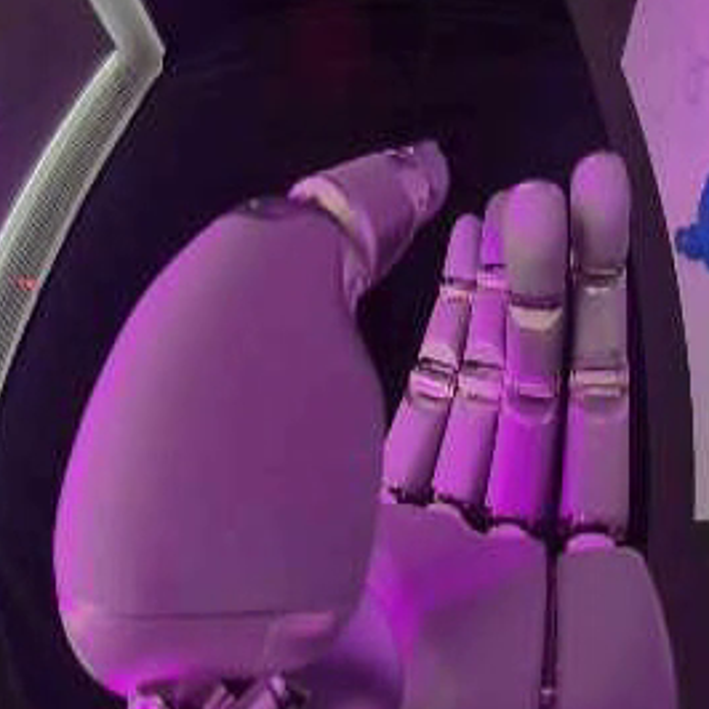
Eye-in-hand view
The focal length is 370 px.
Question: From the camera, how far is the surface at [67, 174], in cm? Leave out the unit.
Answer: 106.2

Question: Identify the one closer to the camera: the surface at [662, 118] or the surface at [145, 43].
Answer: surface at [662, 118]

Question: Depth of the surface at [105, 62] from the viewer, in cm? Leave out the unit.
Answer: 119.3

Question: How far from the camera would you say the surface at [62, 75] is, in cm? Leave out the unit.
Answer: 103.8

